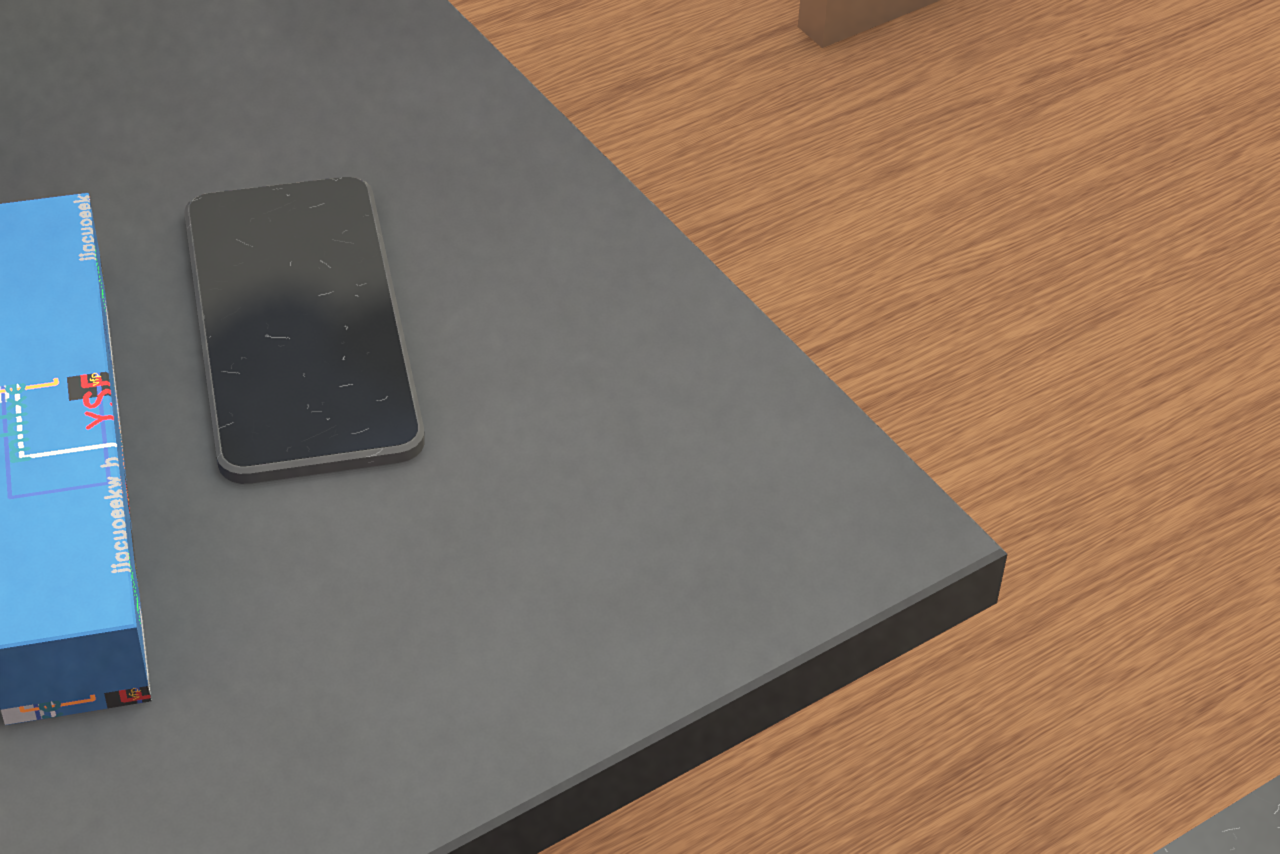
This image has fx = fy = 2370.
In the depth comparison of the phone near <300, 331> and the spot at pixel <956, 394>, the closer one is the phone near <300, 331>.
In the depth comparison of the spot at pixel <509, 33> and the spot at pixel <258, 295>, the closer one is the spot at pixel <258, 295>.
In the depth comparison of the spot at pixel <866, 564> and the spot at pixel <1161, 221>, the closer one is the spot at pixel <866, 564>.
